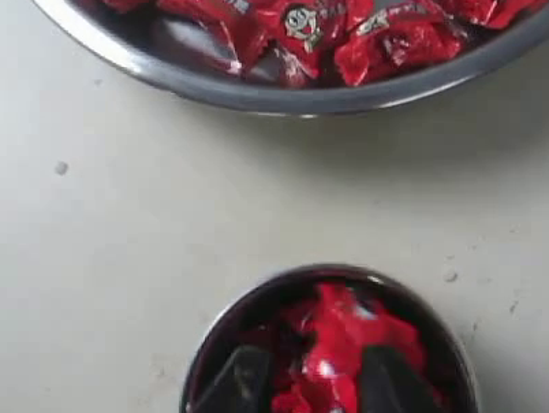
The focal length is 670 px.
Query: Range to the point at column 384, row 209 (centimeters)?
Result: Around 22.9 centimeters
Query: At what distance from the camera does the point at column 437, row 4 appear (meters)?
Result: Around 0.219 meters
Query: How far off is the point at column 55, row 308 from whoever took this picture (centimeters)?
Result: Around 24.0 centimeters
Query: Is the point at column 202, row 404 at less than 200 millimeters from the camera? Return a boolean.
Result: True
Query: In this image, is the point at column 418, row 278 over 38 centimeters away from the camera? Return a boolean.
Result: False
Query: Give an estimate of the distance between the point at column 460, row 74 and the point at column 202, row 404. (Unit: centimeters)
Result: Around 13.3 centimeters
